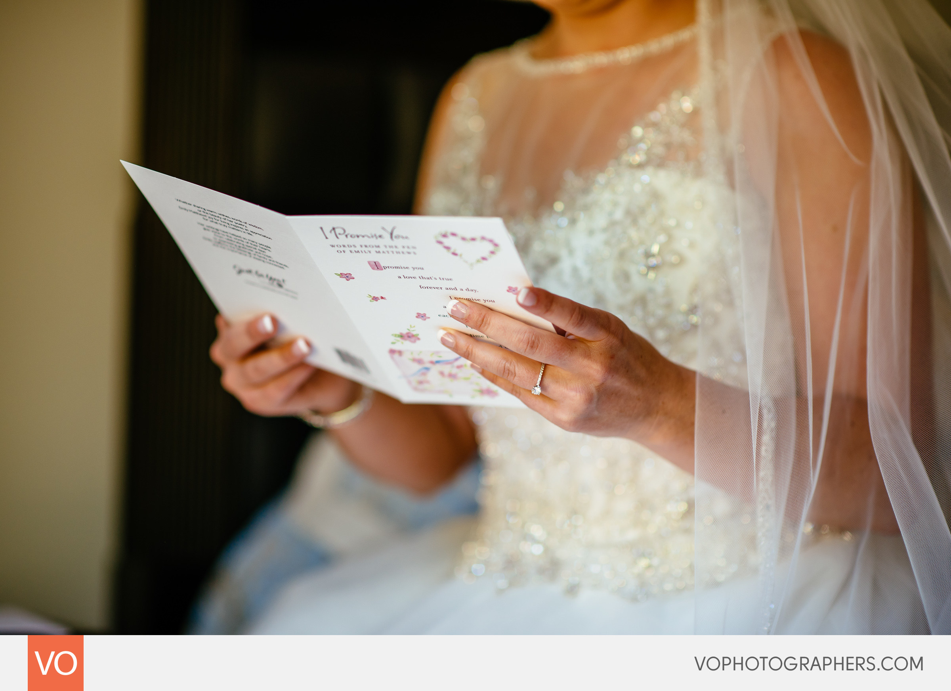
Which is farther away in this picture, the open greeting card at <351, 284> or the gold bracelet at <340, 414>?
gold bracelet
how far between the open greeting card at <351, 284> and the beaded bodice at <646, 286>
I need it in inches.
8.2
Let me check the distance from the spot at <384, 309> to the gold bracelet at <340, 414>. I need it in inches.
8.6
If you measured from the camera, would the spot at <384, 309> or the beaded bodice at <646, 286> be closer?
spot at <384, 309>
What distance is the spot at <346, 250> from the camera at in inches?
18.2
From where this photo was taken, how far away is the spot at <838, 434> in inches?
20.9
Using depth, how far is the spot at <785, 511> from the spot at <838, 434> in inches?
2.1
